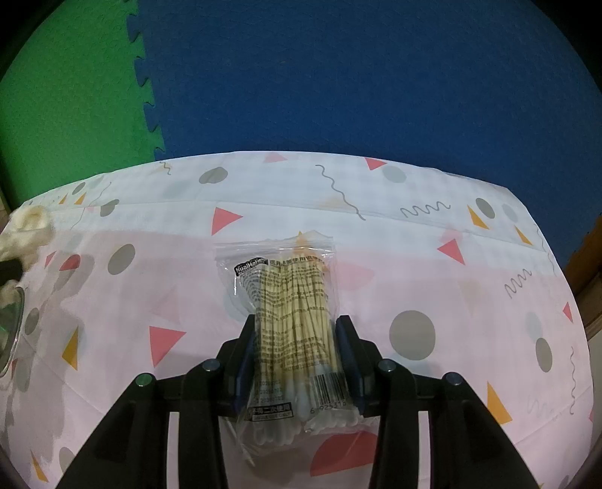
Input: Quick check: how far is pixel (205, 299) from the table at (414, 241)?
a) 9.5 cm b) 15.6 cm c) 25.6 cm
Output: b) 15.6 cm
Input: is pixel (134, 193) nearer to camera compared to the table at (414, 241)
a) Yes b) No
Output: b) No
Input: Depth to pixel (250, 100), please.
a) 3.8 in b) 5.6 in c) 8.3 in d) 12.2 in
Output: c) 8.3 in
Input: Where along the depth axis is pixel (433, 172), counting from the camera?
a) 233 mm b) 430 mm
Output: a) 233 mm
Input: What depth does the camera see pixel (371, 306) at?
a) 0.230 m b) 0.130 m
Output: b) 0.130 m
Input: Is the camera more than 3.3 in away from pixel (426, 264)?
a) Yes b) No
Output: a) Yes
